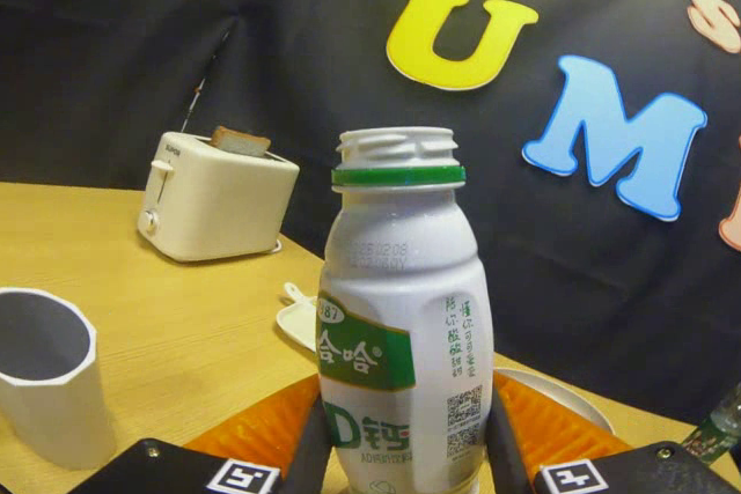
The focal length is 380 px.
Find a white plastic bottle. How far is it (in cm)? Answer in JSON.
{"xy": [402, 286], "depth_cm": 9.4}
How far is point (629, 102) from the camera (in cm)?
65.6
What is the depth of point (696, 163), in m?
0.618
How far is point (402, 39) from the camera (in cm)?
79.1
